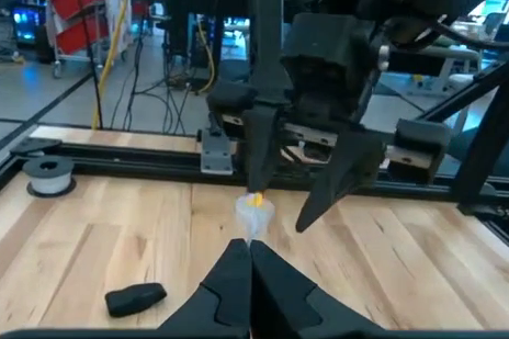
i need the depth for the small spool
(1) 51.9 cm (2) 18.1 cm (3) 88.0 cm (4) 30.6 cm
Answer: (1)
how wide the small spool is?
(1) 2.5 cm (2) 5.2 cm
Answer: (2)
